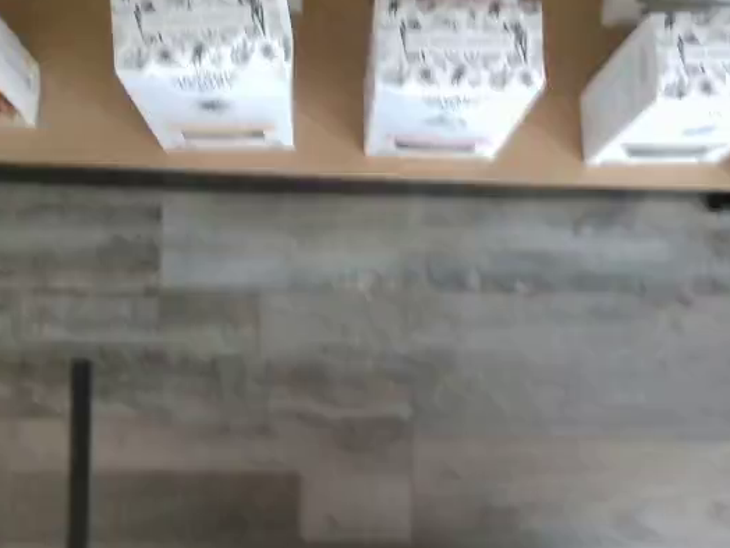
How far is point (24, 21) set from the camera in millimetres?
779

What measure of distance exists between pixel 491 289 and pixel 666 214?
0.195 metres

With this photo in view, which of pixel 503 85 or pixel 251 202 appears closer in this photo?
pixel 503 85

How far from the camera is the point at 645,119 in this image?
25.84 inches

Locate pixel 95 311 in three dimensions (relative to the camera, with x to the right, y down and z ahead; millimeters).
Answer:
(-262, 37, 813)

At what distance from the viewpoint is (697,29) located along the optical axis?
616 mm

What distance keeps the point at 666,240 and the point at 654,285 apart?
4.8cm

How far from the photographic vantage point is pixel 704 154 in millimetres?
753

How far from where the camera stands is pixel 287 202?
33.12 inches

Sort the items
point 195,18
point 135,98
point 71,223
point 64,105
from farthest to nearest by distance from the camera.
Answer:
point 71,223 > point 64,105 > point 135,98 > point 195,18

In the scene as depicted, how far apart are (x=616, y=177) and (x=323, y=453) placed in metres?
0.377

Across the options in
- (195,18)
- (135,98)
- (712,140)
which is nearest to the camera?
(195,18)

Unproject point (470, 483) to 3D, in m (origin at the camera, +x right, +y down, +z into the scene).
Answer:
(0.100, 0.199, 0.800)

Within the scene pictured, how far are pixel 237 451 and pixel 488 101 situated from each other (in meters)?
0.403

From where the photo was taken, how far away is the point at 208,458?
2.608 ft

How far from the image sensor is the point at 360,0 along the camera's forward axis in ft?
2.632

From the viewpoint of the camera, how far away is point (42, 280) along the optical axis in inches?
32.11

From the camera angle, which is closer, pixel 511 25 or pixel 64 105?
pixel 511 25

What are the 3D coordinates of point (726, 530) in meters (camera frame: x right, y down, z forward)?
(0.344, 0.244, 0.804)

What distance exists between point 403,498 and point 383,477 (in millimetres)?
27

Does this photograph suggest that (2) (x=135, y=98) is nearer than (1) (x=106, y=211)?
Yes

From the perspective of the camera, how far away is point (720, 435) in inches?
32.28

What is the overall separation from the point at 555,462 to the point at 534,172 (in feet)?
0.908
